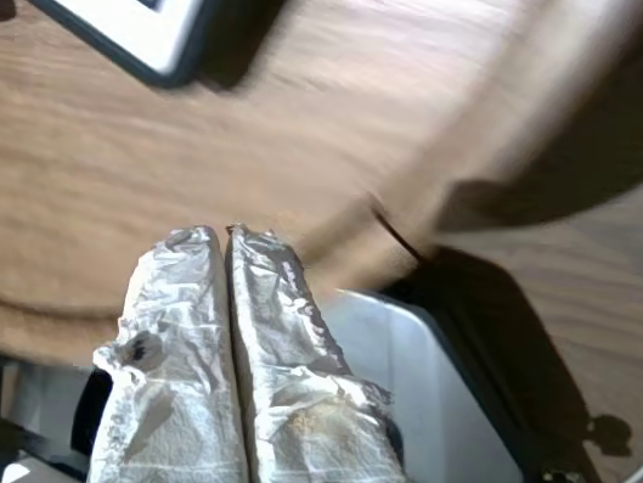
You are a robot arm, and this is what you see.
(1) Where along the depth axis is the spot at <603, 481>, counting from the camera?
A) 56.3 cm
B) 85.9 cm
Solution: B)
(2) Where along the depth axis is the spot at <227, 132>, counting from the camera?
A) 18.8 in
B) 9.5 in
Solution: B)
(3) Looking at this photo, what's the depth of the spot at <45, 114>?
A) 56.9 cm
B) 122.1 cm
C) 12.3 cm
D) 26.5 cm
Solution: D)
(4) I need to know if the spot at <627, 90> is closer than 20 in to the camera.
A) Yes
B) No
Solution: B)
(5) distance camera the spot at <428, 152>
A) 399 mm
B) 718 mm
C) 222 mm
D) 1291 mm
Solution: C)
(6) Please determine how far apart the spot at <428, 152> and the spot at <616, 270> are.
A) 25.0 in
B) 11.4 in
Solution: A)
